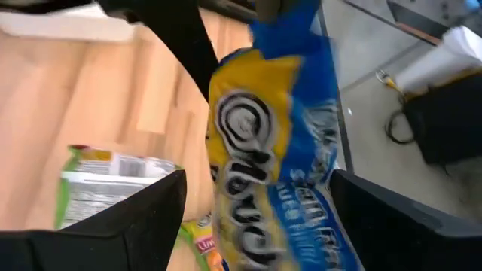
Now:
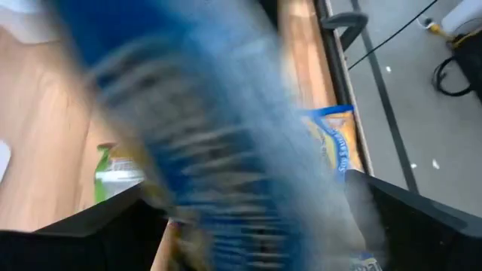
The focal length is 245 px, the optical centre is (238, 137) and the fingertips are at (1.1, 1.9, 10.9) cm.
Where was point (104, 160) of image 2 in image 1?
[73, 161]
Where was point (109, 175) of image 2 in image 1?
[76, 176]
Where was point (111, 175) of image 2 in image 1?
[78, 175]
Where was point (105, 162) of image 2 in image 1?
[74, 163]
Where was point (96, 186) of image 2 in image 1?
[60, 185]
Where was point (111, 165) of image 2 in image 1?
[80, 166]
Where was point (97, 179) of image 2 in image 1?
[63, 178]
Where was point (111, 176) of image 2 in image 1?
[78, 177]
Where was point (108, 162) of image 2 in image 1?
[77, 164]
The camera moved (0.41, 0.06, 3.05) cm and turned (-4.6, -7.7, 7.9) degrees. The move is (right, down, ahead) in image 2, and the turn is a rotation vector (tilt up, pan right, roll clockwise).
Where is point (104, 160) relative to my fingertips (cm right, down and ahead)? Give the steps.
In image 1: (73, 161)
Lens distortion: small
With the camera's turn undone = (73, 161) rotated by (4.6, 7.7, -7.9) degrees = (121, 159)
Shift in x = 121 - 104 = 17 px
Pixels from centre = 121 - 238 = -117 px
Depth = (focal length * move right - pixels from centre * move ahead) / shift = (245 * 0.41 - (-117) * 3.05) / 17 = (100.45 - (-356.85)) / 17 = 457.3 / 17 = 26.9 cm
Right of the camera ≈ -14.9 cm
Down from the camera ≈ 2.6 cm
From the fingertips = (right, down, depth) - fingertips = (-14.9, 2.6, 26.9) - (1.1, 1.9, 10.9) = (-16.0, 0.7, 16.0) cm
Would closing now pinch that exact spot? no
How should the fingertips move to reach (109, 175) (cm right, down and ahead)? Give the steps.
In image 1: (76, 176)
Lens distortion: small, but there's too little parallax to triangulate reliably
Depth by eye ≈ 26.5 cm
Right of the camera ≈ -14.1 cm
Down from the camera ≈ 4.2 cm
From the fingertips = (right, down, depth) - fingertips = (-14.1, 4.2, 26.5) - (1.1, 1.9, 10.9) = (-15.2, 2.3, 15.6) cm
Would closing now pinch that exact spot? no
